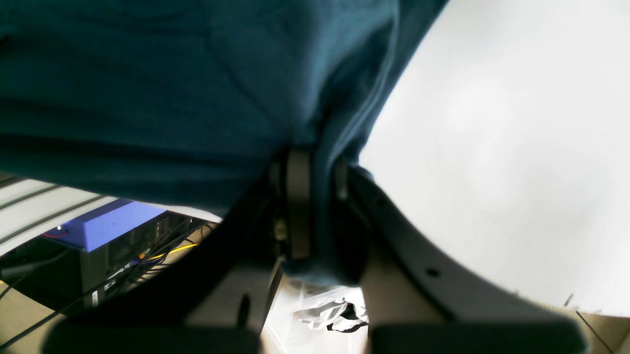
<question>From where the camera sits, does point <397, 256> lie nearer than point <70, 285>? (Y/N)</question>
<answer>Y.</answer>
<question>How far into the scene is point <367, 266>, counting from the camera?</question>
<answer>80 millimetres.</answer>
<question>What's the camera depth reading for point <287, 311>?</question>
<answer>793 millimetres.</answer>
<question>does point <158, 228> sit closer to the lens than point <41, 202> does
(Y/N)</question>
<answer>N.</answer>
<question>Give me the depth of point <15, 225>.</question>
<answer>240 millimetres.</answer>
